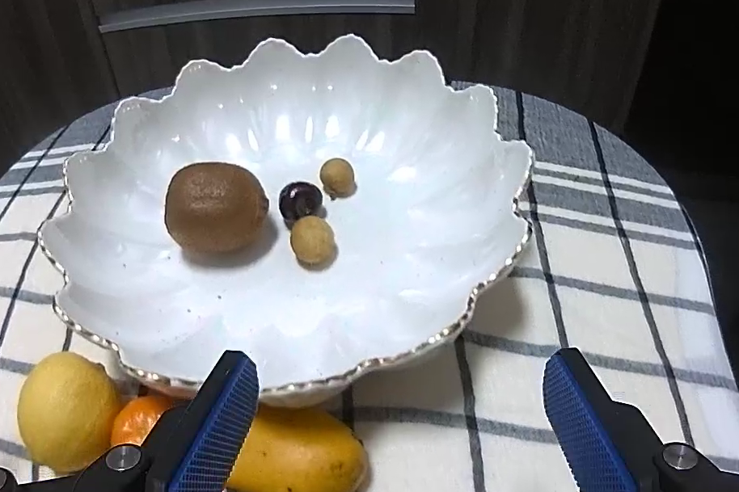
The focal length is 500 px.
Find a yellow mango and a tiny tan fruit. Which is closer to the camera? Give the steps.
Yellow mango: at (300, 457), depth: about 18.9 cm
Tiny tan fruit: at (313, 246), depth: about 27.8 cm
Compare the depths: 18.9 < 27.8
Closer to the camera: yellow mango
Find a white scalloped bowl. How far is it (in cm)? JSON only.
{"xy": [430, 227], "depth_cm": 31.0}
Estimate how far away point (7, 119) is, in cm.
89.3
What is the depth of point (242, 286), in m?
0.282
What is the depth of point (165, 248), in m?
0.301
